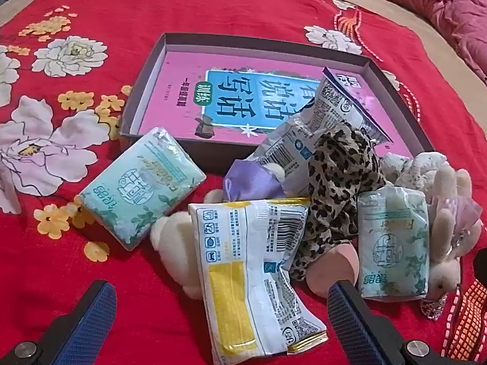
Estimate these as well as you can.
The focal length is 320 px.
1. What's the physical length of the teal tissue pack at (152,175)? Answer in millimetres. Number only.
76
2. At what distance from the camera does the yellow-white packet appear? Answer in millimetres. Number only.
185
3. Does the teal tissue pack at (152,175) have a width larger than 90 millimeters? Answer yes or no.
no
